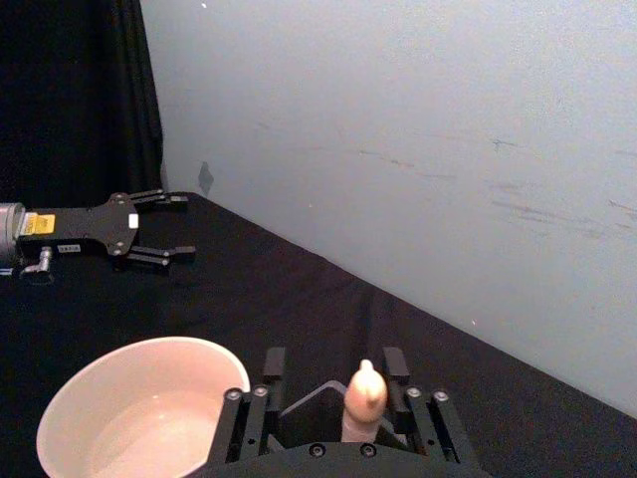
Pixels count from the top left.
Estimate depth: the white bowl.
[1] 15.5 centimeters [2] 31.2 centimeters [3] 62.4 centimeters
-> [2]
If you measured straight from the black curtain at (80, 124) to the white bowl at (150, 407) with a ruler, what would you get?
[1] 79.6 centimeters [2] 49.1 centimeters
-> [1]
